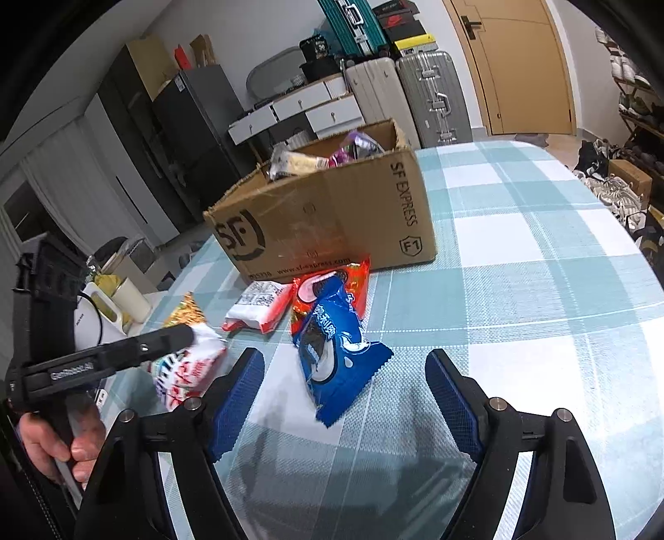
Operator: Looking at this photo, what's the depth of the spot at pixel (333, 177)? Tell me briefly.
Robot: Along the camera's viewing axis, the spot at pixel (333, 177) is 18.6 cm out.
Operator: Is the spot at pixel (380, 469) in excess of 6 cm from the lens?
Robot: Yes
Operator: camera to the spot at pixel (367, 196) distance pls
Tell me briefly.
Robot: The spot at pixel (367, 196) has a depth from the camera of 19.5 cm.
